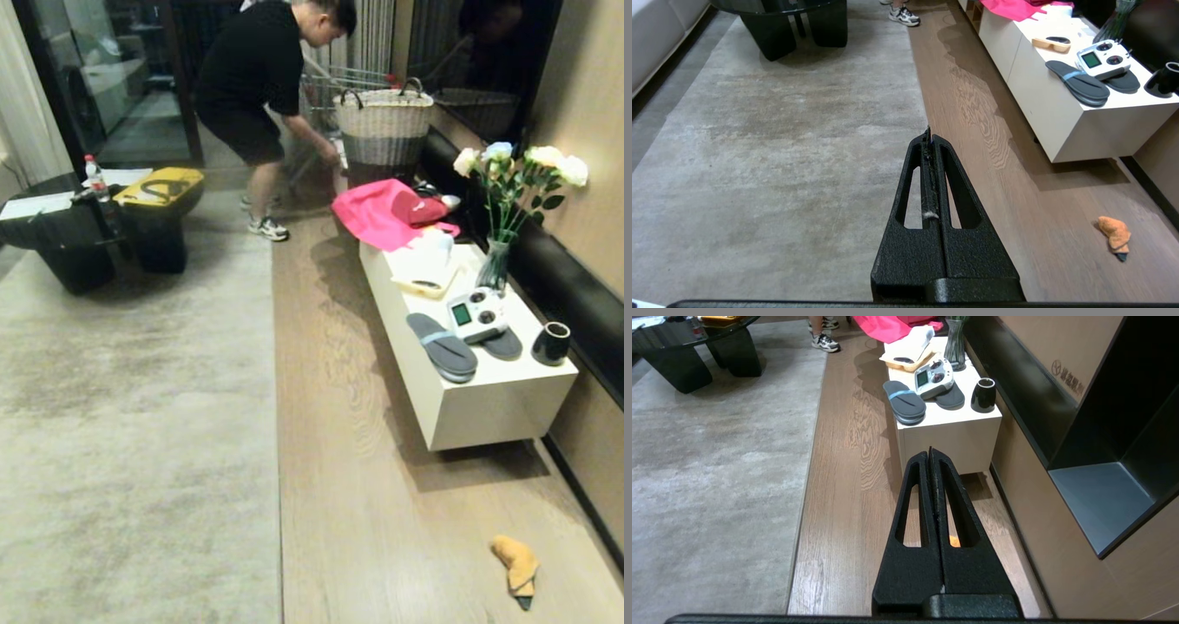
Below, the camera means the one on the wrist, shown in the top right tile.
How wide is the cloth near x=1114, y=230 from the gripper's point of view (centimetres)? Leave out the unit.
8.1
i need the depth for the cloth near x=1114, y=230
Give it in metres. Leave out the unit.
1.028
